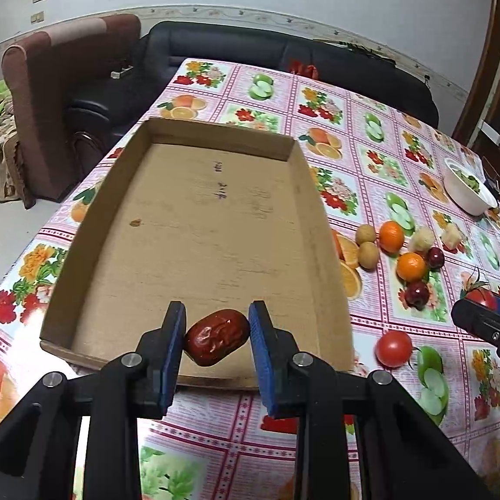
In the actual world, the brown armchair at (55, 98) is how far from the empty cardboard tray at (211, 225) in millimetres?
Approximately 1239mm.
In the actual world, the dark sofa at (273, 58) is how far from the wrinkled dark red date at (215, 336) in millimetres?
Approximately 1529mm.
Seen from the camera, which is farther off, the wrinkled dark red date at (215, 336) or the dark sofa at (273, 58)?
The dark sofa.
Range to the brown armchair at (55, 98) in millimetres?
Approximately 981mm.
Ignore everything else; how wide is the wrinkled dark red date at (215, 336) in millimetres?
Approximately 19mm.
